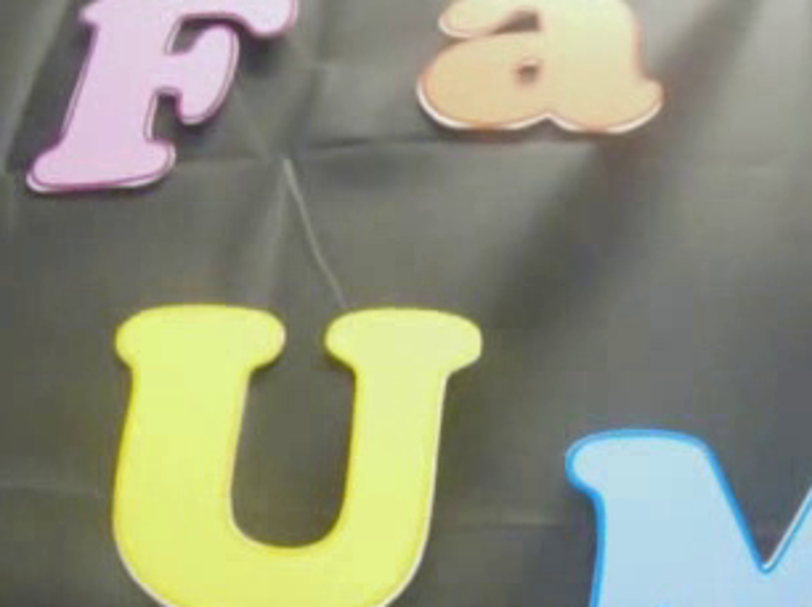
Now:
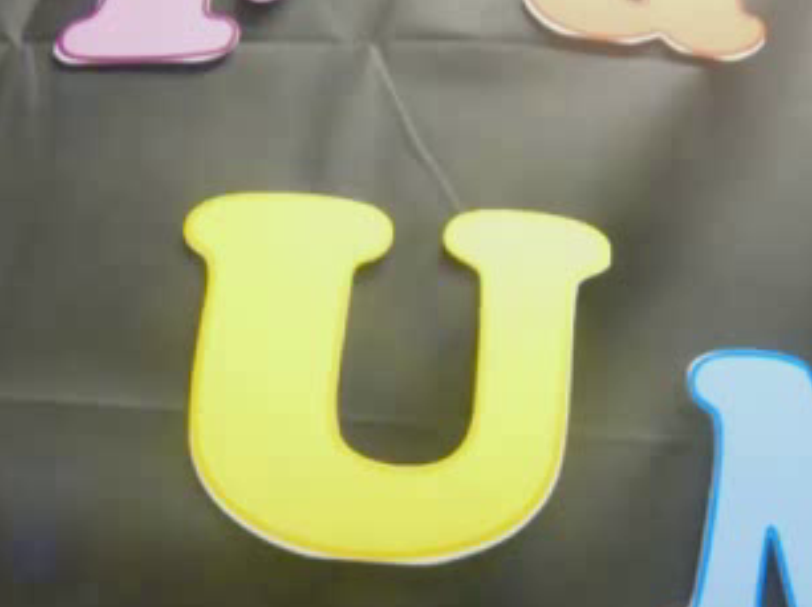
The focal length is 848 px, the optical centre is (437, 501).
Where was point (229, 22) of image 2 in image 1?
[166, 144]
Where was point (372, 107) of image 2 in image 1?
[280, 217]
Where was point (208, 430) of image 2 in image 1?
[127, 516]
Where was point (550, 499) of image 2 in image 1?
[415, 580]
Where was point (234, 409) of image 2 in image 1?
[148, 498]
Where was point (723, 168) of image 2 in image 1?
[619, 244]
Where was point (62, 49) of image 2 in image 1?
[33, 177]
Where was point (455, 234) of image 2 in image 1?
[336, 335]
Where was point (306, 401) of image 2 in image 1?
[206, 491]
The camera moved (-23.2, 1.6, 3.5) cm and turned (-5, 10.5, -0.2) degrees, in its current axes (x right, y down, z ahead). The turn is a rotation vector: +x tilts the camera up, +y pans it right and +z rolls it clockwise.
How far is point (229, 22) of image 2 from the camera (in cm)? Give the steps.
Match in image 1: (166, 144)
Lens distortion: too large to triangulate
Depth by eye ≈ 66.8 cm
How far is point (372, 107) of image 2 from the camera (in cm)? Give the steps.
Match in image 1: (280, 217)
Lens distortion: too large to triangulate
Depth by eye ≈ 68.5 cm
